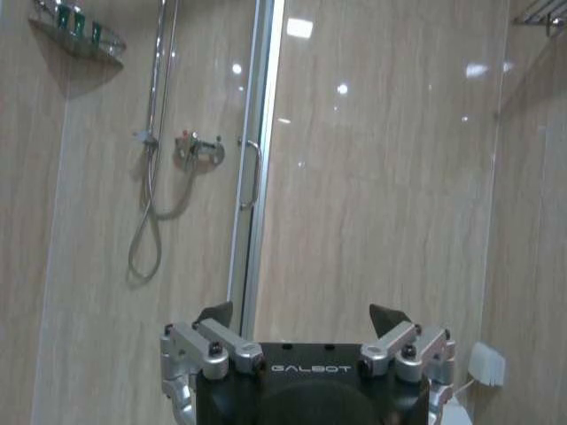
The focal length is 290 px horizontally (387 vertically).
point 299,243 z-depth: 128.2 cm
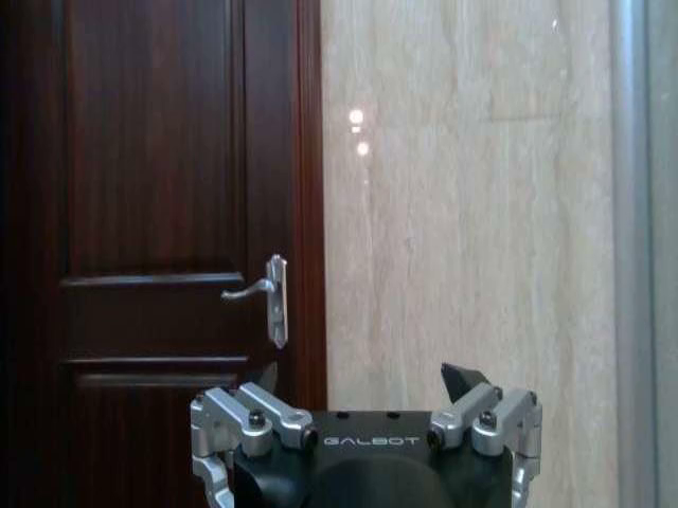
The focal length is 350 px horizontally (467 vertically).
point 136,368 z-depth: 77.2 cm
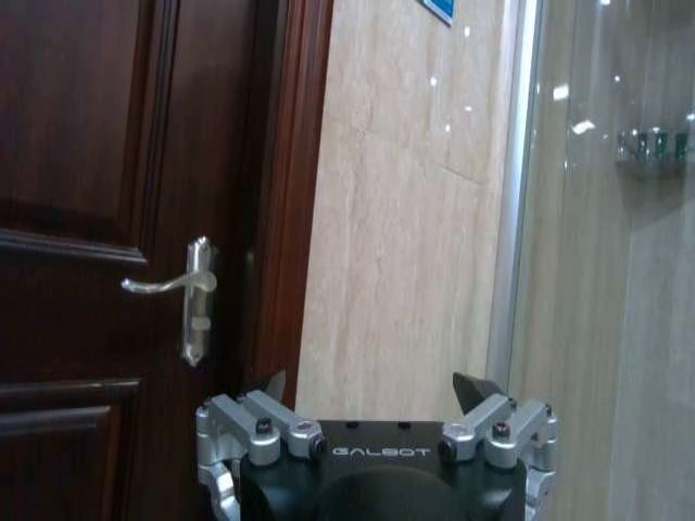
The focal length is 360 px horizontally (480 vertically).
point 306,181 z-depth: 51.4 cm
